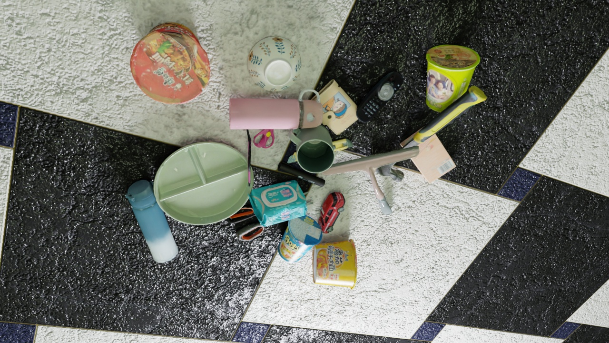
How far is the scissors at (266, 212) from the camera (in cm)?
112.6
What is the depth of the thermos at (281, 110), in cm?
93.3
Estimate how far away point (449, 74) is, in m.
0.92
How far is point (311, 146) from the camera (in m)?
0.94
